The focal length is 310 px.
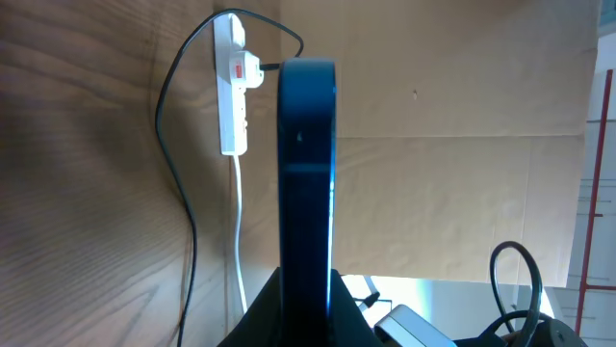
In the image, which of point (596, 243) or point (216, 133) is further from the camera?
point (596, 243)

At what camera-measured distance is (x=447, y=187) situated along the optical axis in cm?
86.4

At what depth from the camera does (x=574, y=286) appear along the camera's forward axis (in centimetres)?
325.5

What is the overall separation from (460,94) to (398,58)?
0.619 ft

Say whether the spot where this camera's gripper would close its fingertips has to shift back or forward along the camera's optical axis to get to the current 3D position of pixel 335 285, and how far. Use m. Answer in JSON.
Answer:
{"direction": "back", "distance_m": 0.017}

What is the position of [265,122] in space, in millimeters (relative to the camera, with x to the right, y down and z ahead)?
(-106, -119, 733)

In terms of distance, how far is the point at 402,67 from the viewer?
834mm

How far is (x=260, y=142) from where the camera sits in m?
0.70

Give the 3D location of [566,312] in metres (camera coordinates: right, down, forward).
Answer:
(2.712, 1.470, 3.281)

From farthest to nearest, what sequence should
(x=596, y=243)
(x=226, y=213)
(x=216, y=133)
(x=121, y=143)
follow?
(x=596, y=243) → (x=226, y=213) → (x=216, y=133) → (x=121, y=143)

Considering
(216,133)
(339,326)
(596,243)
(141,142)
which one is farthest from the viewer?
(596,243)

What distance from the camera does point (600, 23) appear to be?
73.9 cm

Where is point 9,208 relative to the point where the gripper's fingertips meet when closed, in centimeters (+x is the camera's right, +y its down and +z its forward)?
(-17.6, -1.3, 8.7)

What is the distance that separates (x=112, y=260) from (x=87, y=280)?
0.03 m

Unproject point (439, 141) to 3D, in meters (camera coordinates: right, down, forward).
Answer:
(0.350, -0.089, 0.849)

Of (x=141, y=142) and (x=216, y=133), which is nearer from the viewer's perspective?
(x=141, y=142)

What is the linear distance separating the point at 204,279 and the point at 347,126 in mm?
587

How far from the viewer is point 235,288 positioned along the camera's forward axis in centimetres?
54.7

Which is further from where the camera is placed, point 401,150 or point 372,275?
point 372,275

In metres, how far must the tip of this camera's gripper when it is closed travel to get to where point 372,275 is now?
0.91

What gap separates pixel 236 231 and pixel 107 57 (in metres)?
0.34

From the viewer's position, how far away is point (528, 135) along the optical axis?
0.81 metres

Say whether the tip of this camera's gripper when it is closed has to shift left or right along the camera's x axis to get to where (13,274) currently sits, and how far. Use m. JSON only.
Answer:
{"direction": "left", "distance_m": 0.176}

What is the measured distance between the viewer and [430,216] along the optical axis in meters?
0.88

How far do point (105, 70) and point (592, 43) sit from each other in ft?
3.31

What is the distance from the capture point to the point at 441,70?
0.82m

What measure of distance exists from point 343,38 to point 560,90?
0.57 m
